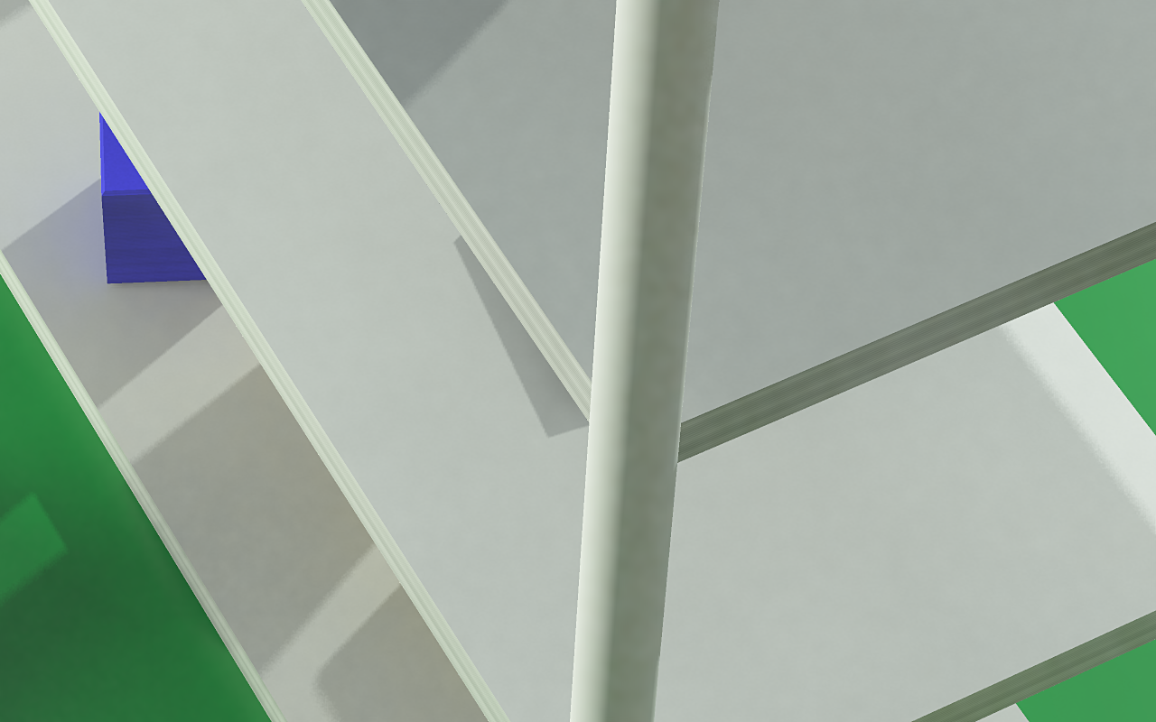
How far into the scene is the point at x=685, y=700, counting from the camera?
A. 1698mm
B. 563mm
C. 977mm
Answer: C
Let me know the depth of the point at x=223, y=154.
A. 1062mm
B. 2312mm
C. 5035mm
D. 10963mm
Answer: A
What's the range from the camera to the point at x=564, y=566?
A. 386mm
B. 997mm
C. 241mm
D. 621mm
Answer: B
What's the depth to the point at x=99, y=415?
A. 305mm
B. 1194mm
C. 154mm
D. 604mm
Answer: B
Could you estimate how far the point at x=168, y=431 is from the camera?
A. 1190mm
B. 716mm
C. 1975mm
D. 431mm
Answer: A
How far is the point at x=564, y=566 from the point at x=168, y=431?
A. 345mm
B. 218mm
Answer: B
